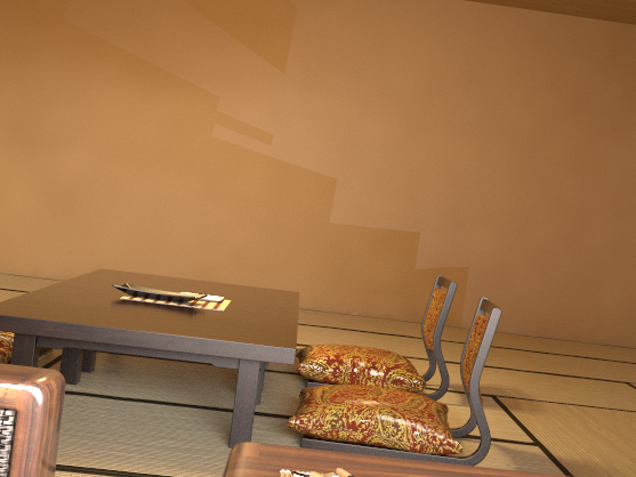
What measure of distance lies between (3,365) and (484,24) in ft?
22.0

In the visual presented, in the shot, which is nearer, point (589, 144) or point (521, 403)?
point (521, 403)

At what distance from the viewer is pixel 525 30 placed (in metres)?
7.70

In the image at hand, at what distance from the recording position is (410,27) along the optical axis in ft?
25.2

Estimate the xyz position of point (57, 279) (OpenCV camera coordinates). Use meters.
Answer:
(-1.95, 0.30, 7.73)

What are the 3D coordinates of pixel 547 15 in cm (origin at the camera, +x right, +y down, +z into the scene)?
(177, -172, 770)

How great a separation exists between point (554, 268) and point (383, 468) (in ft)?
22.1

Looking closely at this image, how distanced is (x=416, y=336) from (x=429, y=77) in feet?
6.83

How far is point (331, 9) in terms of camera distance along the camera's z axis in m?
7.68

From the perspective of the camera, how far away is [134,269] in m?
7.73

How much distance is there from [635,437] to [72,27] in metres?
5.26

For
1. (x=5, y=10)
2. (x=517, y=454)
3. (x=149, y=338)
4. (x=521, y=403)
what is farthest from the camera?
(x=5, y=10)

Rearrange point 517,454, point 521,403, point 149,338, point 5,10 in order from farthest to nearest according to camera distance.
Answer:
point 5,10 > point 521,403 > point 517,454 > point 149,338

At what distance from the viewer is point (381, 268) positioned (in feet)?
25.5

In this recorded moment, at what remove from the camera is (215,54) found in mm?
7685

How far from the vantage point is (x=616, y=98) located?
25.4ft

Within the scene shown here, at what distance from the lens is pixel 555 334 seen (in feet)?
25.6

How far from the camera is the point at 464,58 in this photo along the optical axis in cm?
771

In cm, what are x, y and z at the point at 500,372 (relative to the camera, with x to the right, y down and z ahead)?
(103, 75, 565)

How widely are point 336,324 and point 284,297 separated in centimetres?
225

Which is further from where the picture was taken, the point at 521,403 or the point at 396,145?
the point at 396,145

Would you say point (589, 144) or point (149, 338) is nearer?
point (149, 338)

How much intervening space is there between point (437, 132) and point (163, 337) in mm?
4899
